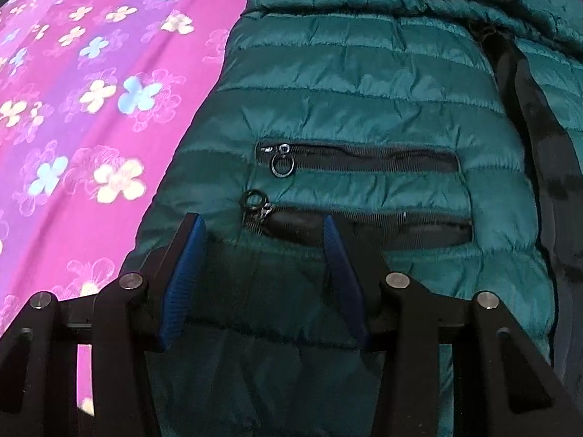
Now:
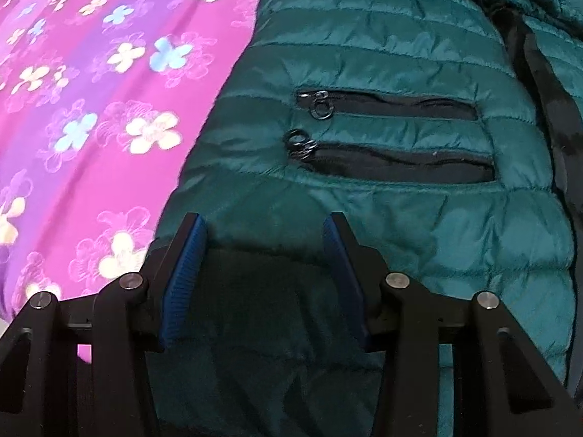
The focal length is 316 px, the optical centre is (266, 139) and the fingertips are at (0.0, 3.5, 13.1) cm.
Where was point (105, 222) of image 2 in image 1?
[74, 272]
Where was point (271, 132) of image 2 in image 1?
[227, 192]
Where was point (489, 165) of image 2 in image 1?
[466, 225]
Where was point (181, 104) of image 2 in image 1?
[147, 151]
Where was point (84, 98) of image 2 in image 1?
[57, 139]
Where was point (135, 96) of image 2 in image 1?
[103, 140]
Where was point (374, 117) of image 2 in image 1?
[340, 173]
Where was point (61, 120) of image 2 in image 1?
[35, 162]
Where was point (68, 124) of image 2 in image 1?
[41, 167]
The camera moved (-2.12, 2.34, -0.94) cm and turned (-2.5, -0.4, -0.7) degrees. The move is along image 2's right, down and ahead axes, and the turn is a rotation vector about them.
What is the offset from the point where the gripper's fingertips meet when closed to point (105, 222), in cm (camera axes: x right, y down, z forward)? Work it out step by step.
In image 1: (74, 272)
Lens distortion: too large to triangulate
Depth by eye ≈ 17.5 cm
Right of the camera ≈ -10.1 cm
Down from the camera ≈ 5.2 cm
From the fingertips = (right, down, depth) − fingertips = (-10.1, 5.2, 17.5) − (0.0, 3.5, 13.1) = (-10.1, 1.7, 4.4) cm
Is that point where the fingertips would close? no
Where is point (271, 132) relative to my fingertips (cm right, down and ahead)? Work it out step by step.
In image 1: (227, 192)
Lens distortion: small
With the camera's turn undone = (227, 192) rotated by (2.5, 0.4, 0.7) degrees = (229, 177)
Shift in y = 177 − 132 = 45 px
Pixels from centre = 177 − 139 = 38 px
Depth = (focal length × move down − pixels from centre × move ahead) / shift = (316 × 2.34 − 38 × (-0.94)) / 45 = (739.44 − (-35.72)) / 45 = 775.16 / 45 = 17.2 cm
Right of the camera = (x − centre x) × depth / focal length = (271 − 266) × 17.2 / 316 = 0.3 cm
Down from the camera = (y − centre y) × depth / focal length = (132 − 139) × 17.2 / 316 = -0.4 cm
From the fingertips = (right, down, depth) − fingertips = (0.3, -0.4, 17.2) − (0.0, 3.5, 13.1) = (0.3, -3.9, 4.1) cm
Is that point where the fingertips would close? no
